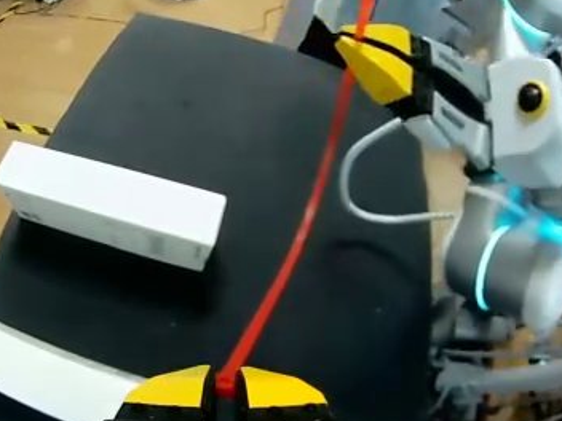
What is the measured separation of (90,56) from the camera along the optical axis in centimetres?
149.1

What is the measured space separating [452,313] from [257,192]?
3.214ft

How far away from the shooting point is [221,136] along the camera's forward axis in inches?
21.34

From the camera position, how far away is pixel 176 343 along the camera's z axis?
0.39 metres

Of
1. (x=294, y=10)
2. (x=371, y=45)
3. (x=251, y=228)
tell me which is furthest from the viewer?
(x=294, y=10)

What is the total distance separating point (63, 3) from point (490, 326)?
3.01 meters

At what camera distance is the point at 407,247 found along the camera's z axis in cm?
57.3

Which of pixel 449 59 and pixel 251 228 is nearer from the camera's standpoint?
pixel 449 59

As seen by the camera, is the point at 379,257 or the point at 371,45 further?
the point at 379,257

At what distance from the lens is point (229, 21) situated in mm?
1942

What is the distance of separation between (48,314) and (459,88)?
493 mm

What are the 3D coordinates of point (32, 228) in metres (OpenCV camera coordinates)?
(-0.340, 0.023, 0.377)

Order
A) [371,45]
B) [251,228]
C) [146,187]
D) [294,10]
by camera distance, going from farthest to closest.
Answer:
[294,10] > [251,228] > [146,187] > [371,45]

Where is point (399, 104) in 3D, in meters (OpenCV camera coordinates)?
(0.074, -0.065, 0.192)

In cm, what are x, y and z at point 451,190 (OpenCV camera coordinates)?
(105.6, -12.9, 190.6)

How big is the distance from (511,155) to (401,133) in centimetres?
55.0

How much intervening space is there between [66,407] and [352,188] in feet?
1.73

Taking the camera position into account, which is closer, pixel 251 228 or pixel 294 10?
pixel 251 228

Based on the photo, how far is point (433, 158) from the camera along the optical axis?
1967 millimetres

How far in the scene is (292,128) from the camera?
0.60 metres

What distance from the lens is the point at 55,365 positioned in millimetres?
238

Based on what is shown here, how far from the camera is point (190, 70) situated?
58.9 centimetres

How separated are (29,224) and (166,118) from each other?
0.911 ft
